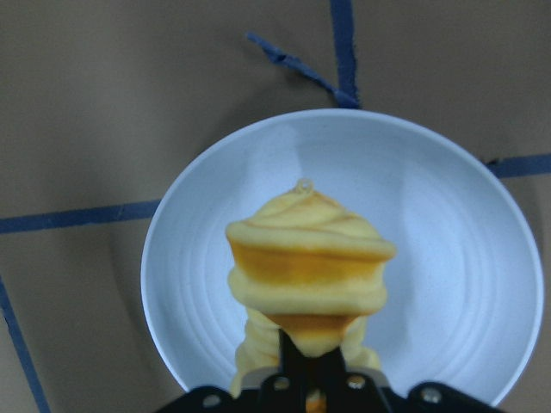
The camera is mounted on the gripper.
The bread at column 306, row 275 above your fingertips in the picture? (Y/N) Y
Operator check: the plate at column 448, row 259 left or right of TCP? right
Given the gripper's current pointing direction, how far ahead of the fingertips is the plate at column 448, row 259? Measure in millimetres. 55
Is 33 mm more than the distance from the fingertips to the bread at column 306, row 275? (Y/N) N
